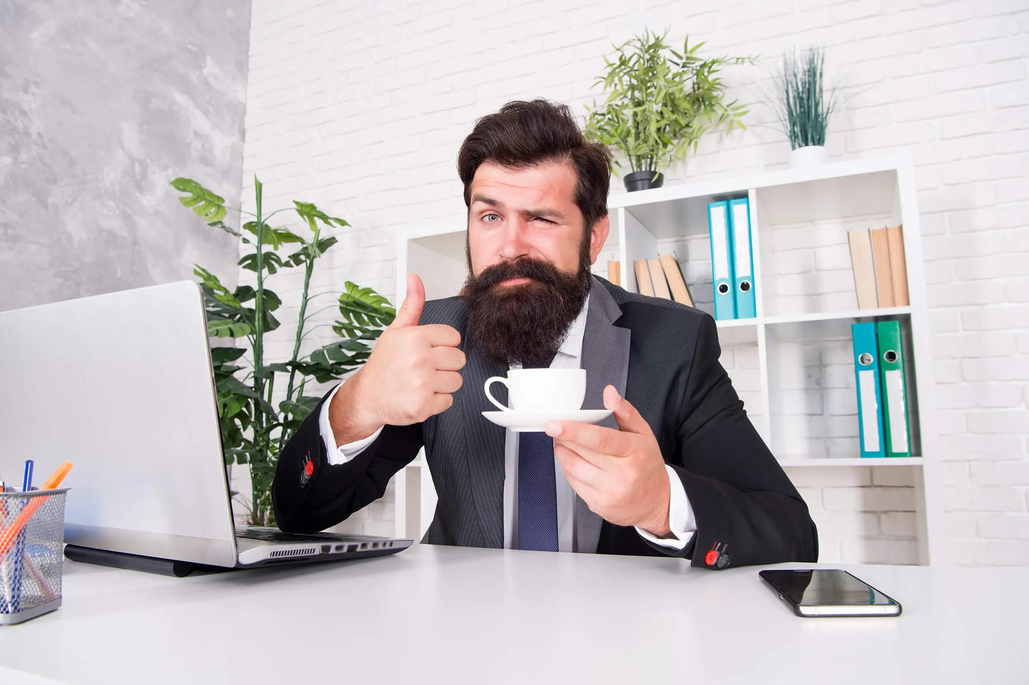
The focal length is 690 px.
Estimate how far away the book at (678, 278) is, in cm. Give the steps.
Edges: (665, 255), (684, 304)
Real span across the line of sight ≈ 16.9 cm
Span in the image = sqrt((684 - 665)^2 + (304 - 255)^2) = 53 px
Distance = focal length * real span / span in the image = 690 * 16.9 / 53 = 220.0 cm
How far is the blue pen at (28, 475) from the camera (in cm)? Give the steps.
Edges: (29, 459), (26, 491)
Real span across the line of sight ≈ 3.5 cm
Span in the image = sqrt((29 - 26)^2 + (491 - 459)^2) = 32 px
Distance = focal length * real span / span in the image = 690 * 3.5 / 32 = 75.5 cm
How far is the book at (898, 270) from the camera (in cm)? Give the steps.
Edges: (893, 226), (902, 306)
Real span across the line of sight ≈ 22.6 cm
Span in the image = sqrt((902 - 893)^2 + (306 - 226)^2) = 81 px
Distance = focal length * real span / span in the image = 690 * 22.6 / 81 = 192.5 cm
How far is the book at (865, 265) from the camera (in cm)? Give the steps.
Edges: (858, 230), (868, 309)
Real span across the line of sight ≈ 23.0 cm
Span in the image = sqrt((868 - 858)^2 + (309 - 230)^2) = 80 px
Distance = focal length * real span / span in the image = 690 * 23.0 / 80 = 198.4 cm
